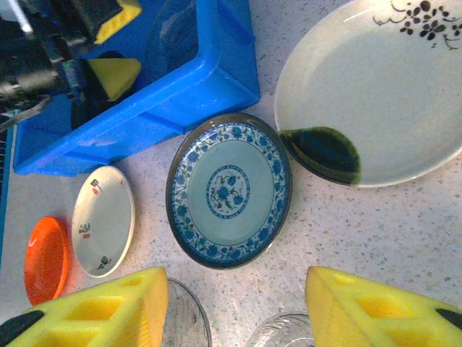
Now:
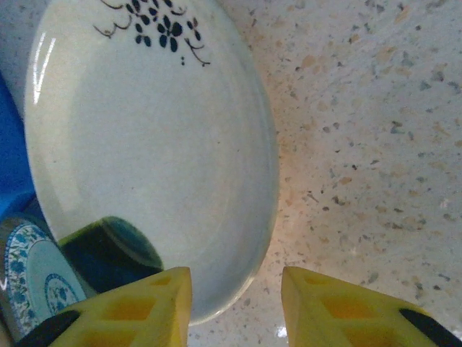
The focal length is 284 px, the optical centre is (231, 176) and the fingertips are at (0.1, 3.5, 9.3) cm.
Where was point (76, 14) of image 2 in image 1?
[366, 8]
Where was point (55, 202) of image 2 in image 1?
[283, 108]
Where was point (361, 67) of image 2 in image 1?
out of view
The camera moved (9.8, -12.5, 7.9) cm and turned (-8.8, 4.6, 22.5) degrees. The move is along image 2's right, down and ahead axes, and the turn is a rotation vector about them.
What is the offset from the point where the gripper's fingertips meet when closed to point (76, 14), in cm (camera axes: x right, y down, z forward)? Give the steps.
Same point in image 1: (366, 8)
Lens distortion: small
With the camera's turn undone = (366, 8) rotated by (8.8, -4.6, -22.5) degrees = (265, -91)
Parallax in x = 265 - 76 = 189 px
Pixels from centre = 265 - 231 = 34 px
Depth = (focal length * move right - pixels from centre * move ahead) / parallax = (284 * 9.8 - 34 * 7.9) / 189 = (2783.2 - 268.6) / 189 = 2514.6 / 189 = 13.3 cm
Right of the camera ≈ -7.4 cm
Down from the camera ≈ -7.7 cm
From the fingertips = (right, down, depth) - fingertips = (-7.4, -7.7, 13.3) - (0.1, 3.5, 9.3) = (-7.5, -11.2, 4.0) cm
If I closed now, would that point be between the fingertips? no
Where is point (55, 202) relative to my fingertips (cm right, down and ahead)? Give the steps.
Same point in image 1: (283, 108)
Lens distortion: small
With the camera's turn undone = (283, 108) rotated by (8.8, -4.6, -22.5) degrees = (222, 50)
Parallax in x = 222 - 55 = 167 px
Pixels from centre = 222 - 231 = -9 px
Depth = (focal length * move right - pixels from centre * move ahead) / parallax = (284 * 9.8 - (-9) * 7.9) / 167 = (2783.2 - (-71.1)) / 167 = 2854.3 / 167 = 17.1 cm
Right of the camera ≈ -10.8 cm
Down from the camera ≈ 1.6 cm
From the fingertips = (right, down, depth) - fingertips = (-10.8, 1.6, 17.1) - (0.1, 3.5, 9.3) = (-10.9, -1.9, 7.8) cm
If I closed now, would that point be between the fingertips? no
